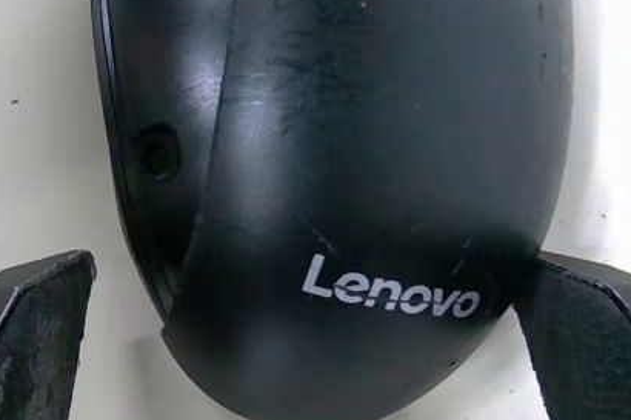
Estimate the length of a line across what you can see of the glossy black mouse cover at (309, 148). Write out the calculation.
True size ≈ 7.0 cm
Opposite edges: (111, 148), (565, 148)
Size in the image = 565 - 111 = 454 px
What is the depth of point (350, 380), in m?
0.089
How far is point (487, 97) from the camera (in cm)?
8.4
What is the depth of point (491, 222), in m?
0.084
